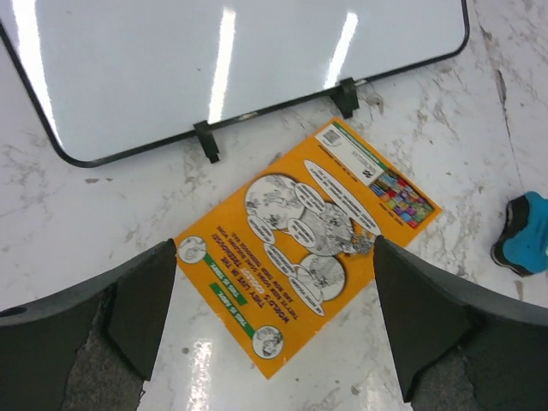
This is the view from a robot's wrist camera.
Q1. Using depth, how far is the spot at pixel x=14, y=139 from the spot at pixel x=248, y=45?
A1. 246 mm

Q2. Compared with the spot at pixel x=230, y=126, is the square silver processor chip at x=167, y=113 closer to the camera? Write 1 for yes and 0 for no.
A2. square silver processor chip not found

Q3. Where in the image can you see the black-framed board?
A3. x=214, y=61

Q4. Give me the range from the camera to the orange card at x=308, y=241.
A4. 274 mm

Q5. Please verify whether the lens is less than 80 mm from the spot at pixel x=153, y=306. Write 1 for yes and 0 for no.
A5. 0

